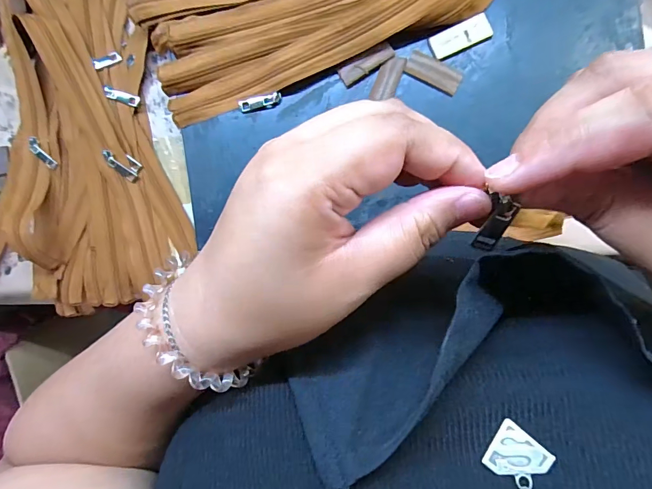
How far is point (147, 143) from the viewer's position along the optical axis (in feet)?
1.296

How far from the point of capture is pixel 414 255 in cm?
14.8

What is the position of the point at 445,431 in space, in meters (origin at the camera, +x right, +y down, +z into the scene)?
(0.047, 0.074, 0.157)

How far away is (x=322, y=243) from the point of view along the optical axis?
0.139 m

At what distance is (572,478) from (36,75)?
1.718 ft

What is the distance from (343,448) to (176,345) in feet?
0.269

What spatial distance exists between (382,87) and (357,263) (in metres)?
0.254

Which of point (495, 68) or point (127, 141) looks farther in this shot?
point (127, 141)

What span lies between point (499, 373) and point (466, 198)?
76mm

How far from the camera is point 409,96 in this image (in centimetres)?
35.2

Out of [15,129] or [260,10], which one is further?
[15,129]

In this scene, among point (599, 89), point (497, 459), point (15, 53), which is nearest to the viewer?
point (599, 89)

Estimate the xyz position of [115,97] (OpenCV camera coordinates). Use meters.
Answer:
(-0.213, -0.148, 0.382)

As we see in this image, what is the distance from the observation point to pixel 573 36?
0.337 metres

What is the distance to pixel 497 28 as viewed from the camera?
33.8cm

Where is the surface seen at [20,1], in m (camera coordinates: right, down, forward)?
(-0.298, -0.237, 0.364)

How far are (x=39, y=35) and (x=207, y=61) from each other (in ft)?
0.531

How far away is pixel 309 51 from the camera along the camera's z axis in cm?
34.0

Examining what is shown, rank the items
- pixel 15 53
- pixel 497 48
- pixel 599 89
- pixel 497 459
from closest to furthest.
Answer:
pixel 599 89, pixel 497 459, pixel 497 48, pixel 15 53

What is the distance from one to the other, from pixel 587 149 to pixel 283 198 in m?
0.092

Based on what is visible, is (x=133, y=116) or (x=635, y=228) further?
(x=133, y=116)

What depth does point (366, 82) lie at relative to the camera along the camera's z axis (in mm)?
351

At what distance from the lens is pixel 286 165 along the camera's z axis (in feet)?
0.437
